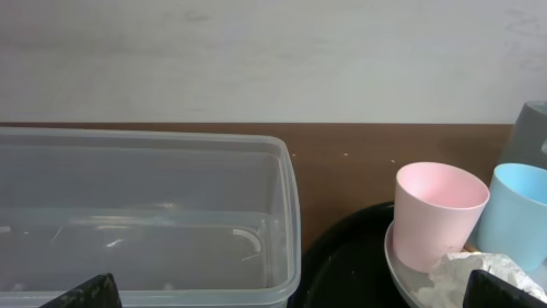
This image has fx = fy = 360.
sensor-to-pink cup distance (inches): 11.5
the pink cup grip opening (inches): 2.7
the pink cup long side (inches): 4.0
